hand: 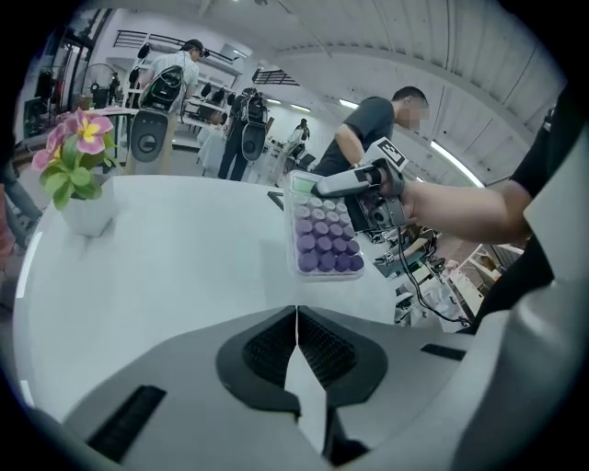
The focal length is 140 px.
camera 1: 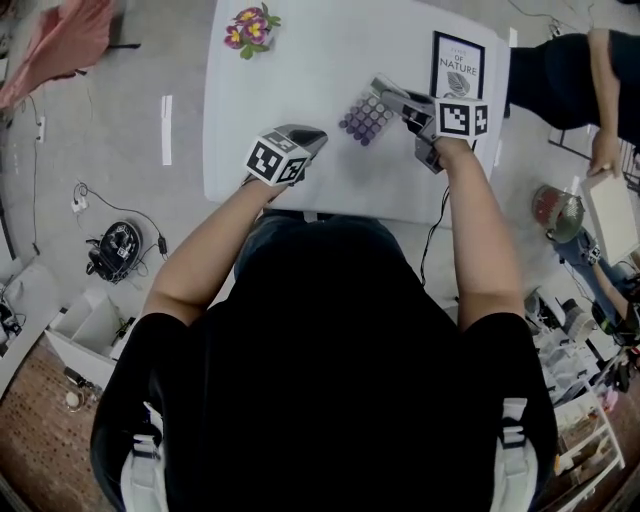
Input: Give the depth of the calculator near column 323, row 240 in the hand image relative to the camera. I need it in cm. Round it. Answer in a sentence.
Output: The camera is 15 cm from the calculator near column 323, row 240 in the hand image.
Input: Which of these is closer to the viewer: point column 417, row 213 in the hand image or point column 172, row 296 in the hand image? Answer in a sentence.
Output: I'd say point column 172, row 296 in the hand image.
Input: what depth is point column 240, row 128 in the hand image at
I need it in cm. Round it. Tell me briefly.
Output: Somewhere near 134 cm.
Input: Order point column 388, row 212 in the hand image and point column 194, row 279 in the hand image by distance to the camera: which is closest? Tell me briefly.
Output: Point column 194, row 279 in the hand image, it seems.
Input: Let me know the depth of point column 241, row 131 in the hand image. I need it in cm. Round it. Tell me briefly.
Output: 136 cm.
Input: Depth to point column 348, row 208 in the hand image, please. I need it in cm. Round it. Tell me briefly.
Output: 24 cm, roughly.
